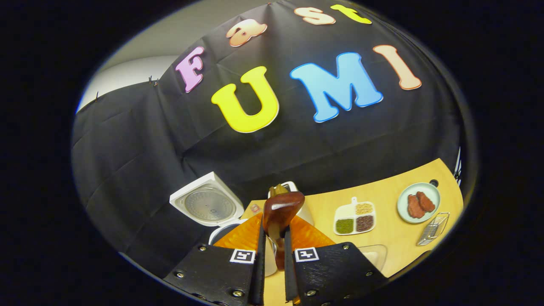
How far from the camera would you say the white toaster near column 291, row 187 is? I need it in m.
Close to 0.553 m.

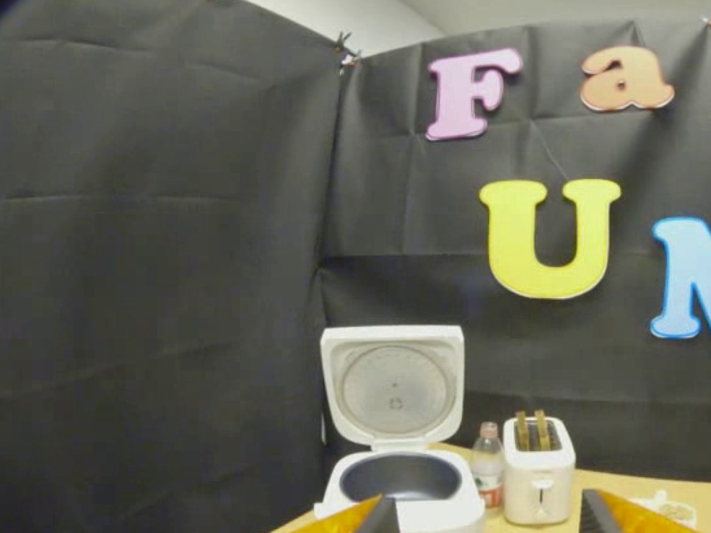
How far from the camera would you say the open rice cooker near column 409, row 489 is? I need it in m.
Close to 0.715 m.

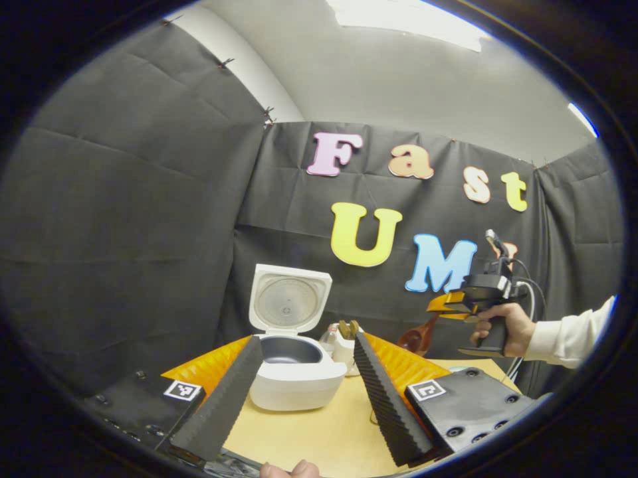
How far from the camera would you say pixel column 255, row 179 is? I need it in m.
Close to 1.215 m.

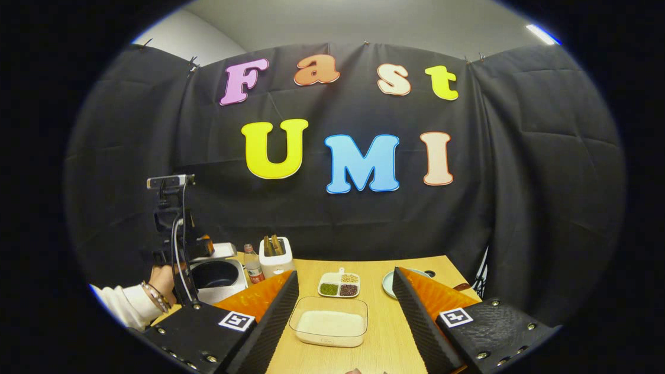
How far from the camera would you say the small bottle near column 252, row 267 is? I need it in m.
Close to 0.600 m.

